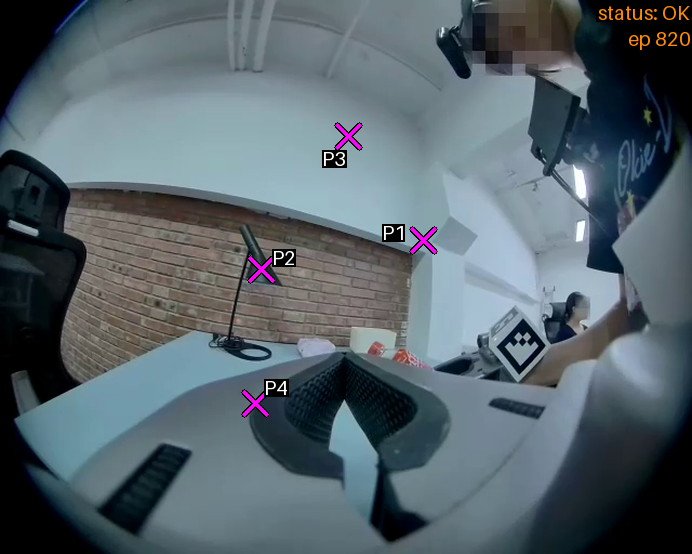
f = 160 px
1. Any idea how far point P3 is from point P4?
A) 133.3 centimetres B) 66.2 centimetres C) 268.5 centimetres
A)
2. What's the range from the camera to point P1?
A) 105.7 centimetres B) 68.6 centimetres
A)
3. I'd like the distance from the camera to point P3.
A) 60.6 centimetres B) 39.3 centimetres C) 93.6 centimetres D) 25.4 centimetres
C)
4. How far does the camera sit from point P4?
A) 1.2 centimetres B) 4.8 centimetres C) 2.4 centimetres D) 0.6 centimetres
B)
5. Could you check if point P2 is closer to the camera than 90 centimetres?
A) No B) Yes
B)
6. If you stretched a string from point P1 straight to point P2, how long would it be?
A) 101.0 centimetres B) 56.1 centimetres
A)
